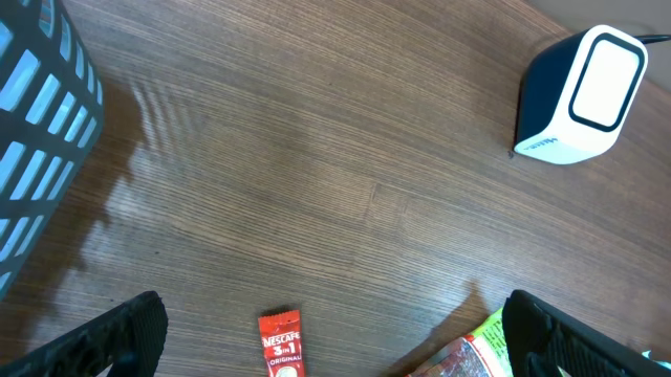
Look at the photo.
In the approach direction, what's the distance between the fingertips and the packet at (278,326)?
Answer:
13.4 cm
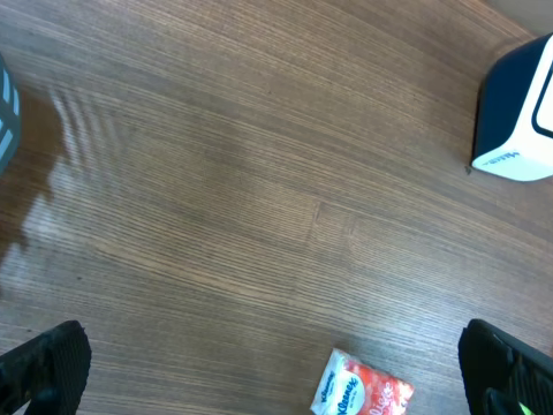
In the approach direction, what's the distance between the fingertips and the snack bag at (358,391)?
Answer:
13.7 cm
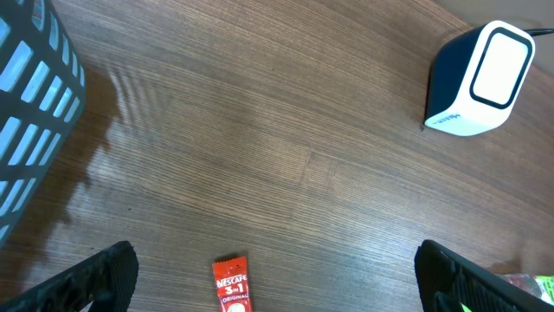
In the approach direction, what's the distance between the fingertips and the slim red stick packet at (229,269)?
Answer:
13.4 cm
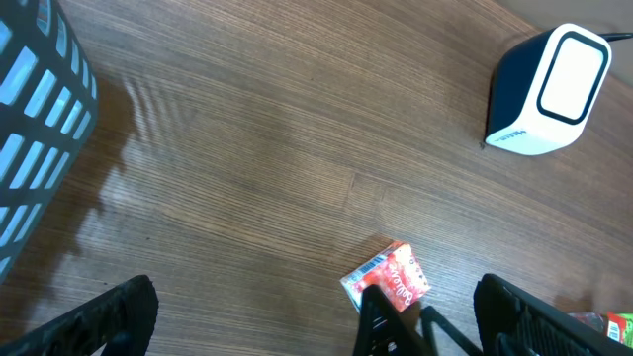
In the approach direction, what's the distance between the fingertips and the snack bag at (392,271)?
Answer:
17.2 cm
